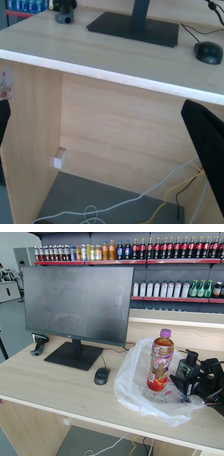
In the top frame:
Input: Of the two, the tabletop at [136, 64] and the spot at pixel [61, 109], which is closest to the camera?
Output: tabletop at [136, 64]
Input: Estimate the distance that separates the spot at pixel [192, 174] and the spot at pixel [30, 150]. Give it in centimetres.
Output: 76.1
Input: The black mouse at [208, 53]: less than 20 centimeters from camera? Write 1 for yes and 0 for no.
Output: 0
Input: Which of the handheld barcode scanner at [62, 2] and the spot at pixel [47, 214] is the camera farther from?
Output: spot at pixel [47, 214]
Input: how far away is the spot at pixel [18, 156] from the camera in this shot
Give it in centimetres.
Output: 69.0
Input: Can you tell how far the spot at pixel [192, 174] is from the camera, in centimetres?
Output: 110.4
